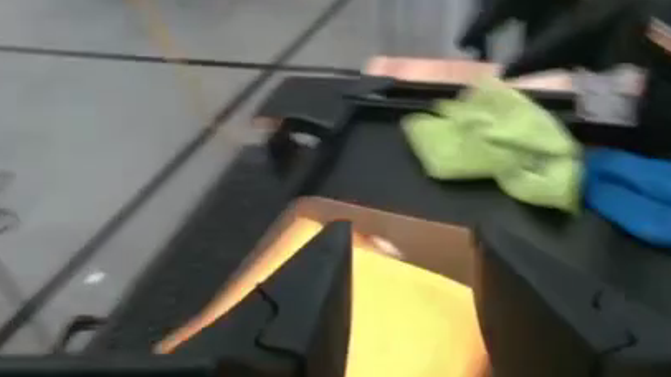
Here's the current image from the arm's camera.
In this picture, how far from the camera is pixel (x=341, y=362)? Answer: Around 0.09 m
Estimate the distance from the camera to pixel (x=397, y=331). Answer: Around 0.37 m
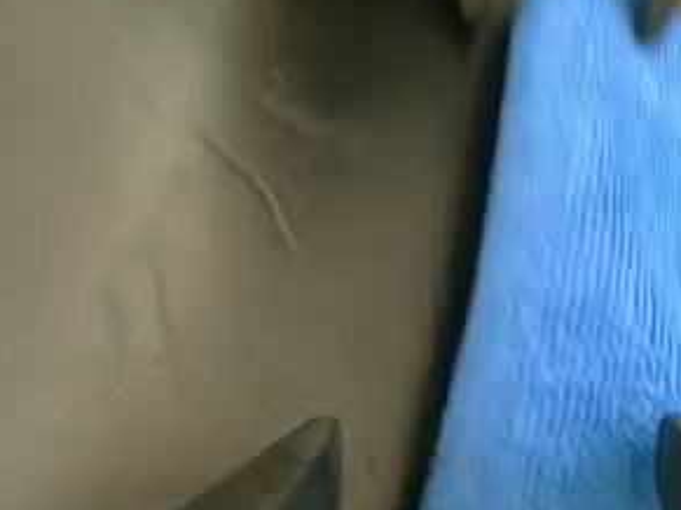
In this picture, how far from the camera is pixel (x=618, y=380)? Answer: Around 0.12 m
Estimate the distance from the camera to pixel (x=328, y=293). Answer: Around 0.13 m
